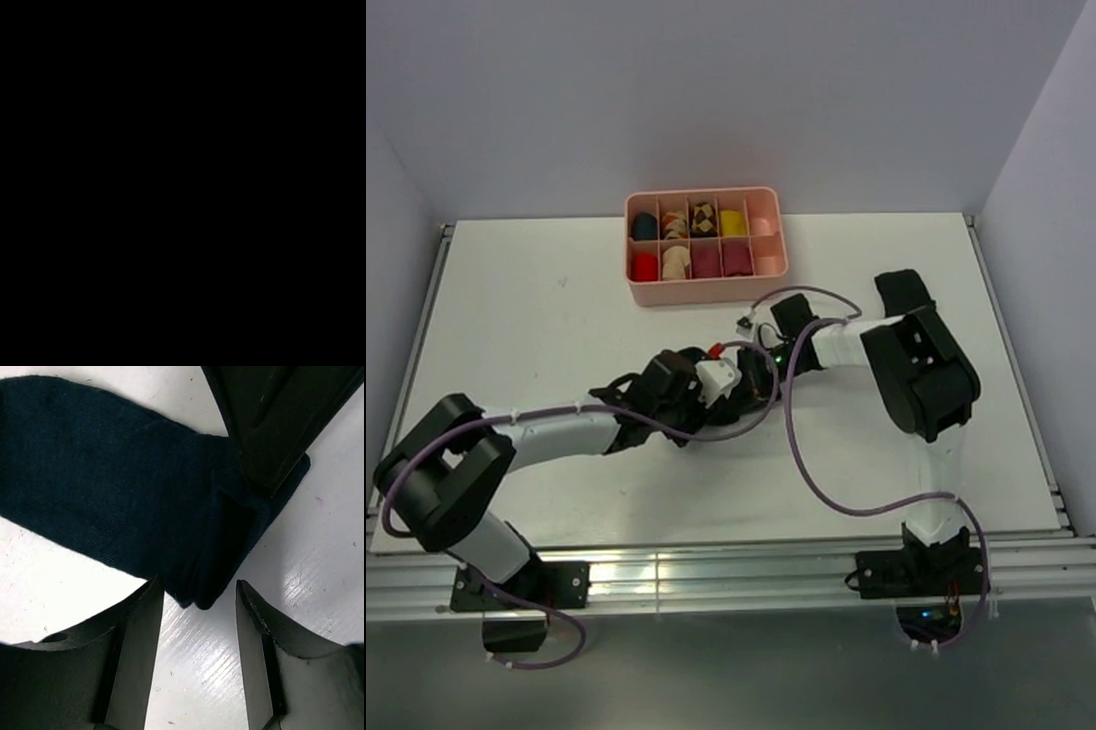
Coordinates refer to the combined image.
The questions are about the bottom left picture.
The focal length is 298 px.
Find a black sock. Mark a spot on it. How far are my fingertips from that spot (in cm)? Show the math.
Where the fingertips would meet: at (199, 585), depth ≈ 14.9 cm
Black sock: at (99, 495), depth ≈ 16.5 cm
Ahead = object depth - fingertip depth = 16.5 - 14.9 = 1.6 cm
Right of the fingertips ≈ -5.7 cm
Down from the fingertips ≈ -4.8 cm
Straight-line distance = √(ahead² + right² + down²) = √(1.6² + (-5.7)² + (-4.8)²) = 7.6 cm
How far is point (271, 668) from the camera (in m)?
0.063
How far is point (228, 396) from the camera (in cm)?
11.4
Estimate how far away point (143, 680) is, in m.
0.108
